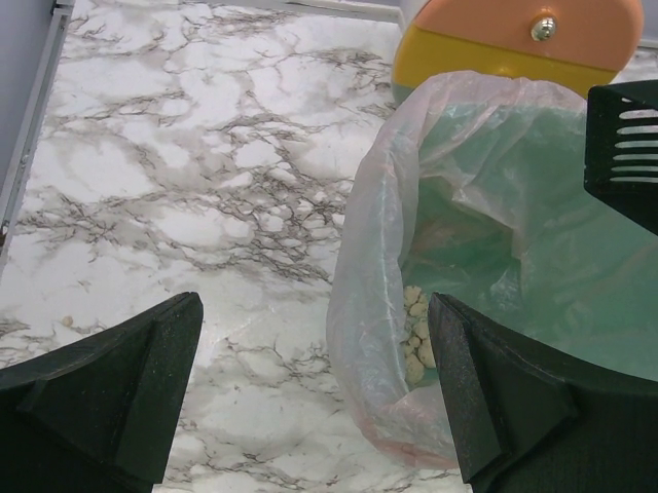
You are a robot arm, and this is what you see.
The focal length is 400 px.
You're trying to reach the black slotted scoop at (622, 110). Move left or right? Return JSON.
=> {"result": "right"}
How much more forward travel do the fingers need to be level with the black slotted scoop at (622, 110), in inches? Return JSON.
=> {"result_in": 3.9}
